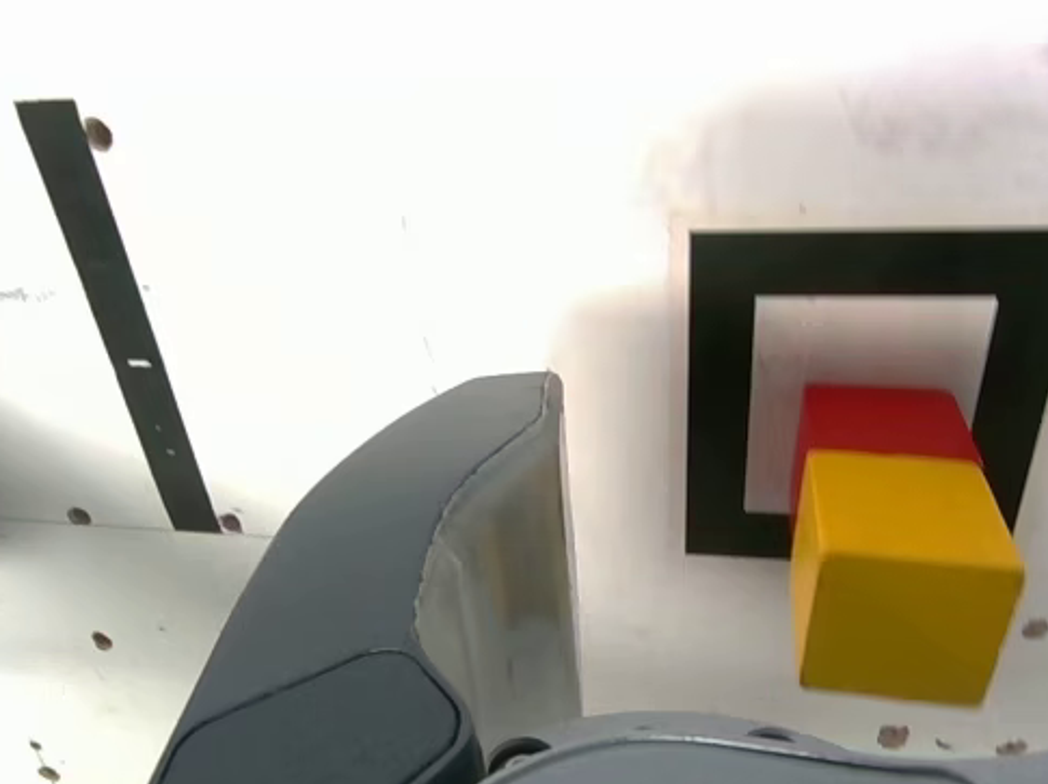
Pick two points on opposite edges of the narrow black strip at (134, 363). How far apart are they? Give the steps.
Physical size ≈ 14.8 cm
Endpoints: (44, 102), (193, 531)
Apparent size = √((193 − 44)² + (531 − 102)²) = 454 px
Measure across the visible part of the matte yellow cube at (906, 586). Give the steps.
Physical size ≈ 5.5 cm
Endpoints: (896, 696), (918, 458)
Apparent size = √((918 − 896)² + (696 − 458)²) = 239 px
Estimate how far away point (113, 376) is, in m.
0.28
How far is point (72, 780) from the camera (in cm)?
41.8
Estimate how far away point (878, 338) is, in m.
0.23
